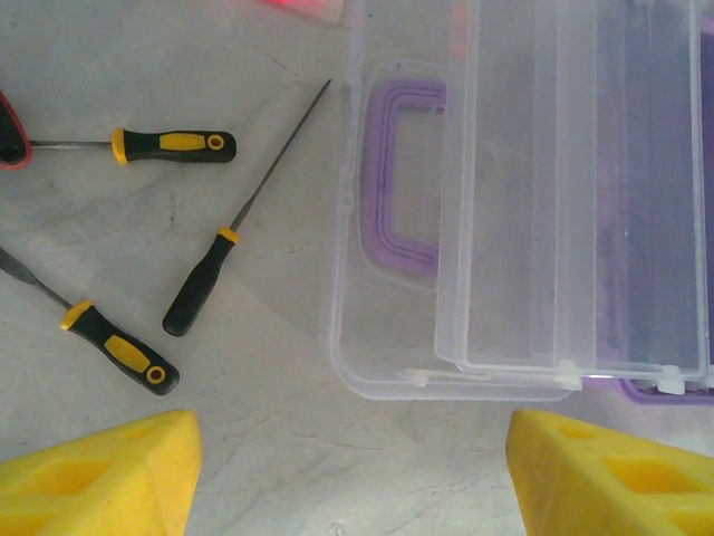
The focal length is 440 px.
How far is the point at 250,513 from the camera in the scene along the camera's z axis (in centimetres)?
23.4

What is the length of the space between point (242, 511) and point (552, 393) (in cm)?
22.4

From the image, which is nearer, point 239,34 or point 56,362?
point 56,362

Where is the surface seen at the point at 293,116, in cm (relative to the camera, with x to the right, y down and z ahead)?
(-3.4, -9.2, 26.5)

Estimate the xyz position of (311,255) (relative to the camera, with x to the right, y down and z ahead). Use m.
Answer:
(-0.023, -0.008, 0.261)

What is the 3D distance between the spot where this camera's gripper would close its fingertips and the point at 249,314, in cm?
16.2

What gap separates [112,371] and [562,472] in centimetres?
21.3

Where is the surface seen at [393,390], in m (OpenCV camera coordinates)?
(0.026, 0.075, 0.271)

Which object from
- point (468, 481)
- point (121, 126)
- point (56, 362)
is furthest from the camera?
point (468, 481)

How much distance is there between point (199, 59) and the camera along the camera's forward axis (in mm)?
248

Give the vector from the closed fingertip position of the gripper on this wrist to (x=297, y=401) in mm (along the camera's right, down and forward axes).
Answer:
(-31, 40, 156)

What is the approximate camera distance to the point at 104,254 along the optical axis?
0.726 ft

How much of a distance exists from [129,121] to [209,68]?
5.4cm

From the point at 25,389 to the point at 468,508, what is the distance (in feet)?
0.857

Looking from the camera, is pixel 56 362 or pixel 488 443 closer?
pixel 56 362

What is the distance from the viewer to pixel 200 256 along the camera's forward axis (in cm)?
23.8

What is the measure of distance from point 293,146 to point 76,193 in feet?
0.389

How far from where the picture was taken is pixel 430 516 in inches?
10.68

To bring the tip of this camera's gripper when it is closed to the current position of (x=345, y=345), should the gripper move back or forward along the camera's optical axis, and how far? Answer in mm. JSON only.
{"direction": "forward", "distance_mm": 170}

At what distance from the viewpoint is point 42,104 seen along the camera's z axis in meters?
0.218

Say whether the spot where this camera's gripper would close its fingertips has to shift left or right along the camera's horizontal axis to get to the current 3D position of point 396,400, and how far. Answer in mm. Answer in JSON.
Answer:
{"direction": "right", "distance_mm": 28}

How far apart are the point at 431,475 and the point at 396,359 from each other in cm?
7.7

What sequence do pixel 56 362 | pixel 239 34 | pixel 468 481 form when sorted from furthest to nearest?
pixel 468 481, pixel 239 34, pixel 56 362

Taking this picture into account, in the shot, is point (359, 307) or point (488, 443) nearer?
point (359, 307)

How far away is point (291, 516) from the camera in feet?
0.792

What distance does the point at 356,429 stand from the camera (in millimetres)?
260

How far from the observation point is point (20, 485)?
0.063 m
